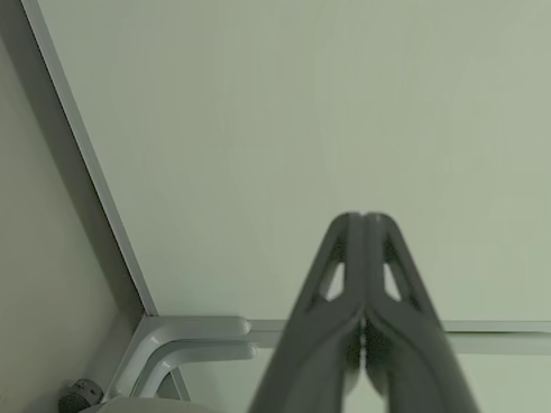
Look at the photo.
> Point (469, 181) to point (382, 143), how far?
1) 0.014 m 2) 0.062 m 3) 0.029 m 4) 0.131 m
4
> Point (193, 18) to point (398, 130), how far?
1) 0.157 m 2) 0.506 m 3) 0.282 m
3
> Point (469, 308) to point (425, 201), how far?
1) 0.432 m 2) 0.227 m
2
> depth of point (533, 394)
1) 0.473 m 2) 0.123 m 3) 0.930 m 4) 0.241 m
3
